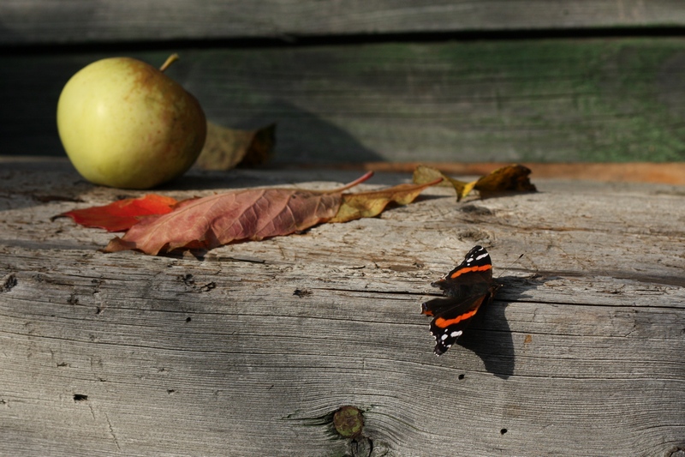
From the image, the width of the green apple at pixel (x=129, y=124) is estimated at 7.2cm.
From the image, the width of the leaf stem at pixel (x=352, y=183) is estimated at 0.2cm.
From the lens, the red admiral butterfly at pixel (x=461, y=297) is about 33.3cm away.
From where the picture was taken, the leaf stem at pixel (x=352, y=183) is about 43.4cm away.
